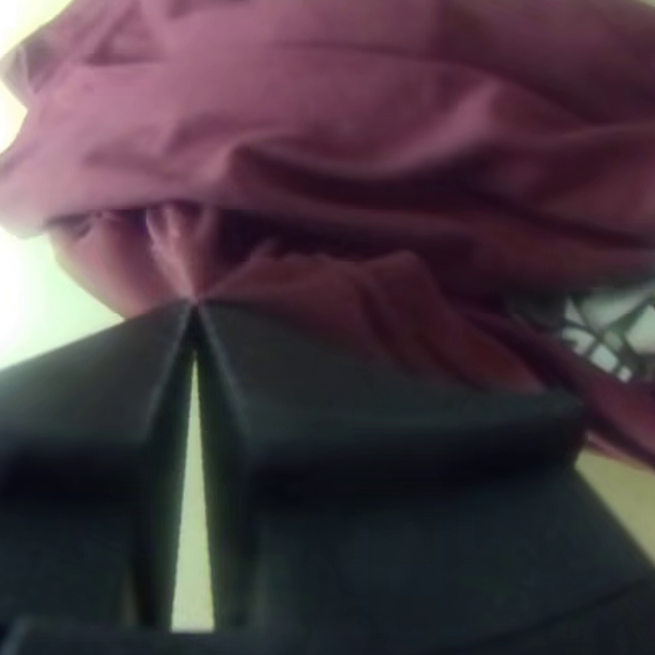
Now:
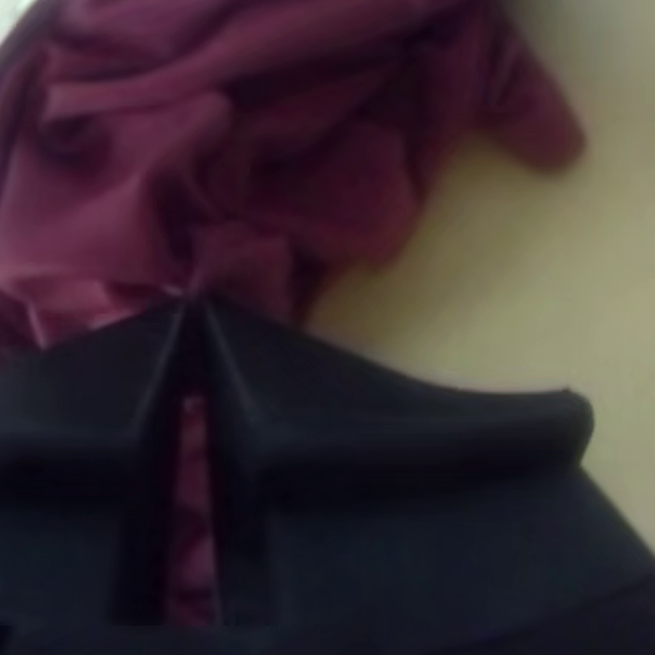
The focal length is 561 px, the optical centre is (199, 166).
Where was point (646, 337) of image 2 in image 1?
out of view
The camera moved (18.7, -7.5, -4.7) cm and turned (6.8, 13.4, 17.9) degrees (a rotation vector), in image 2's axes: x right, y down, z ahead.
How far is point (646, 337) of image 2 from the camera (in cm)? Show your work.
In image 1: out of view, so can't triangulate
Depth: about 12.8 cm
